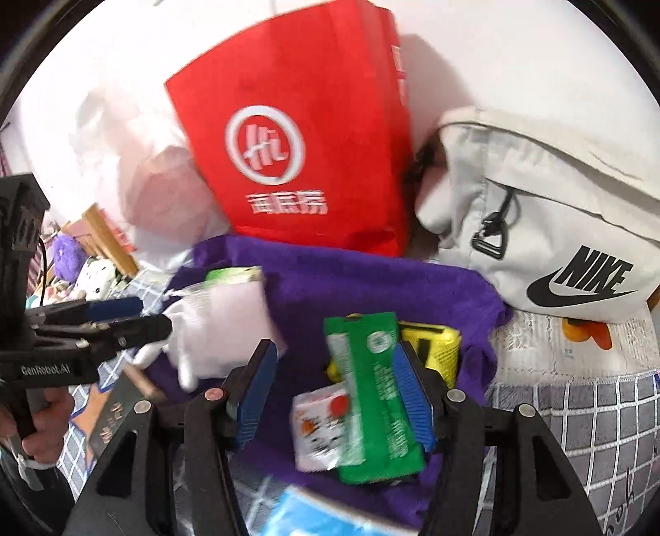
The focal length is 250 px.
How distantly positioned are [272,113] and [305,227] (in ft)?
0.414

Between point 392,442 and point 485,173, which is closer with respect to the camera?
point 392,442

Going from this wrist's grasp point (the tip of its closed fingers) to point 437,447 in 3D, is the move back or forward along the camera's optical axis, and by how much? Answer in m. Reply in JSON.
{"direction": "back", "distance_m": 0.070}

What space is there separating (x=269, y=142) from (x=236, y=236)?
0.160 meters

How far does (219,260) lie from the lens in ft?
1.051

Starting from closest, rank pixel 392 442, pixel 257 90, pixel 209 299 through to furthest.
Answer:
pixel 392 442 → pixel 257 90 → pixel 209 299

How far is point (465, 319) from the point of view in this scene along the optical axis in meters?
0.190

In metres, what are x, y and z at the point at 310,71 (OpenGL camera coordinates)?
(-0.018, 0.155, -0.140)

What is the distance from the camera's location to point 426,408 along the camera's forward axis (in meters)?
0.070

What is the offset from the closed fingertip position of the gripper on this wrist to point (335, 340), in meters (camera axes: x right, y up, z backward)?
(-0.001, -0.007, -0.054)

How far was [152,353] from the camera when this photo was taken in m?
0.202

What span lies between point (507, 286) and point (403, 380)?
165 mm

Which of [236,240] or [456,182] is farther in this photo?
[236,240]

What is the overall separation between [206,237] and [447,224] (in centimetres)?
31.1

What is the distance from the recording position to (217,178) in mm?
260

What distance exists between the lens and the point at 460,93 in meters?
0.198

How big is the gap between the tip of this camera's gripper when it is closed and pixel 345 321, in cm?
6.5

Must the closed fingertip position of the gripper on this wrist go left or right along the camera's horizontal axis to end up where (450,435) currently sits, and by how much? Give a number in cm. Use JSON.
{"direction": "right", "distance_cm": 3.2}

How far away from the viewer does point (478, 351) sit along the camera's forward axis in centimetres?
16.5

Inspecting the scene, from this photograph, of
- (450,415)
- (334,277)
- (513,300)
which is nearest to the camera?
(450,415)

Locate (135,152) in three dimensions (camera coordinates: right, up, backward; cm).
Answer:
(-25.0, 16.0, -21.3)

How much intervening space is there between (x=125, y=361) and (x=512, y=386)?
468mm

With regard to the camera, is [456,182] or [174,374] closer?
[456,182]

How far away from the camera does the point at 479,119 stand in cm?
14.0

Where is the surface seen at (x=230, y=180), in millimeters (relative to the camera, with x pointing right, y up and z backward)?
(-118, 112, -254)

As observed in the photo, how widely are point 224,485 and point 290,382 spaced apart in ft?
0.582

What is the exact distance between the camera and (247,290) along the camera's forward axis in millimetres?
226
